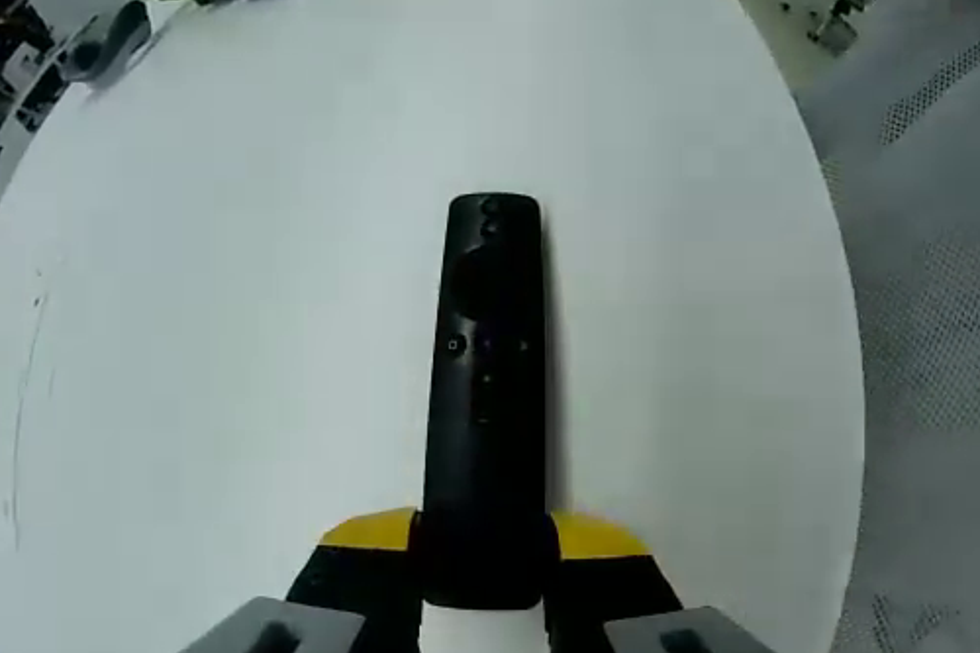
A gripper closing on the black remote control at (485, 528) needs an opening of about 3.4 cm.
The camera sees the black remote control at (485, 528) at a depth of 10.2 cm.
